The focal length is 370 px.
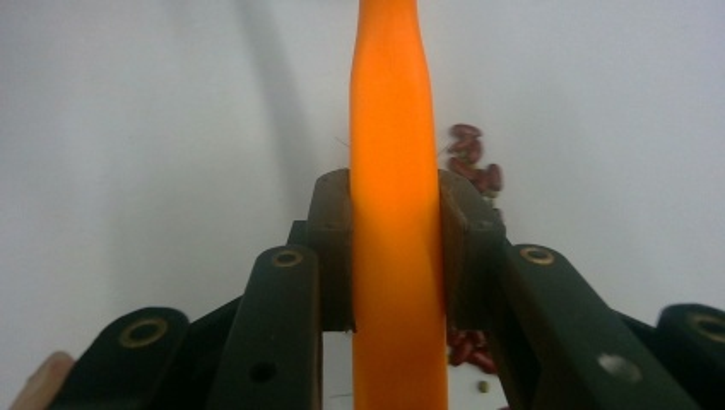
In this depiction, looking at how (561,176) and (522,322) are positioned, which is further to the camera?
(561,176)

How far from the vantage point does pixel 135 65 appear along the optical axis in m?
0.200

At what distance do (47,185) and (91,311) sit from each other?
0.067 m

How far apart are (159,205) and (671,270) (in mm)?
261

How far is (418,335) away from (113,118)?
0.637ft

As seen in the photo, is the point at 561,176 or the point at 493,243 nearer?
the point at 493,243

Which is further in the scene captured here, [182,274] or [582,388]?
[182,274]

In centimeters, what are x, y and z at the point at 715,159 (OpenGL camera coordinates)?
(20.1, 2.6, -20.9)

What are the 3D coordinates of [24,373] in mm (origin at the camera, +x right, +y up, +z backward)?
(-143, -71, -158)

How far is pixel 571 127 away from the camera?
0.208m

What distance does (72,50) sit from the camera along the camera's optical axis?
0.656 ft

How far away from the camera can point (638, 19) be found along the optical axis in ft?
0.760

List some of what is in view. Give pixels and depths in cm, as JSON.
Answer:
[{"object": "orange brush", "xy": [392, 171], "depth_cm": 8.0}, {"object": "white desk", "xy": [137, 128], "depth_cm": 19.1}]

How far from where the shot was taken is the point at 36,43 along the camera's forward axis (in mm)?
199

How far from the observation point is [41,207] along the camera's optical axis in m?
0.177

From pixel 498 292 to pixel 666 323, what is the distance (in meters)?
0.026

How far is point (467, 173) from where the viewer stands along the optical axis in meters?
0.195

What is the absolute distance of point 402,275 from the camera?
0.262ft
